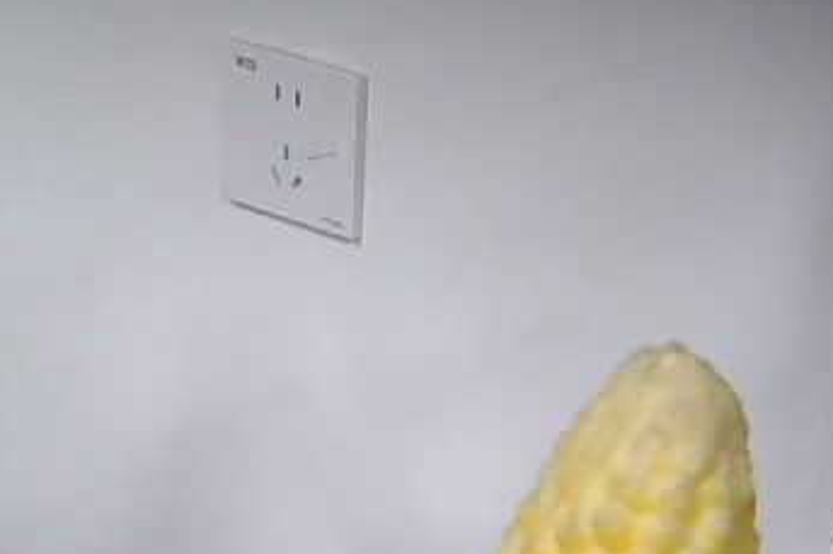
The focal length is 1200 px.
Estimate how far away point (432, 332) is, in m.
0.649
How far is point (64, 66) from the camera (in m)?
0.693
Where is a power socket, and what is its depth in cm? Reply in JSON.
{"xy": [294, 139], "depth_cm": 63.6}
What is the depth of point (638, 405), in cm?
10.9
